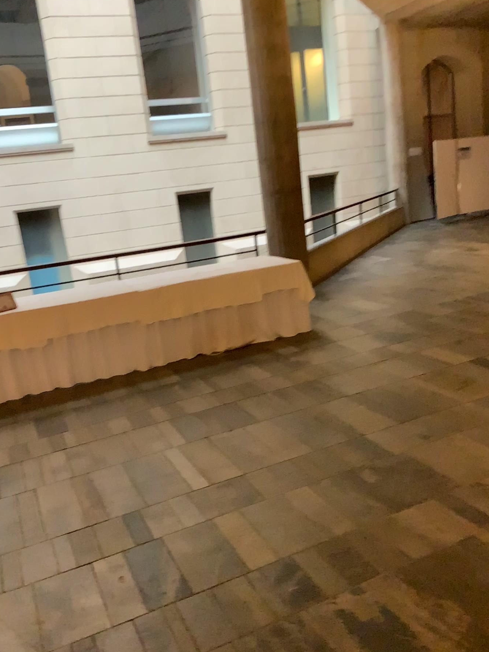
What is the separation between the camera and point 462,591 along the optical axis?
2.15m

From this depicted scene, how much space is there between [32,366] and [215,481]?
2482mm

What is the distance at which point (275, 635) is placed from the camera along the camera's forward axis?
6.73ft

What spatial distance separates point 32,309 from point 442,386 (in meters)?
3.34

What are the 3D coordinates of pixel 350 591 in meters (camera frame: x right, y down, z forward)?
(0.40, 1.00, 2.22)

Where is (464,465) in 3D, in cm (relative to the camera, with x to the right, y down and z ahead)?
(113, 72, 302)

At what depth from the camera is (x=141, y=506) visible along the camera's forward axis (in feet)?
9.81

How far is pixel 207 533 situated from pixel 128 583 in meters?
0.43

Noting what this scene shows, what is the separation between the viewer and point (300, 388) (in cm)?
440

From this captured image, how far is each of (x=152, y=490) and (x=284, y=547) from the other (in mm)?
905

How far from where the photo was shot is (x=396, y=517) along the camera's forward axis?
2.64m

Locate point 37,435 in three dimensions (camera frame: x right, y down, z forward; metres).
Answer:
(-1.46, 0.77, 4.10)

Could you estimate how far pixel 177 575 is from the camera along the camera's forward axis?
2435 millimetres

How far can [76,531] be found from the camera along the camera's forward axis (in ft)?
9.28

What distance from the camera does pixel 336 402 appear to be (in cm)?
406

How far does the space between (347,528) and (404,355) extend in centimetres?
244

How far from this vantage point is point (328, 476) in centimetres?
308

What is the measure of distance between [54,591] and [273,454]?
1419 mm
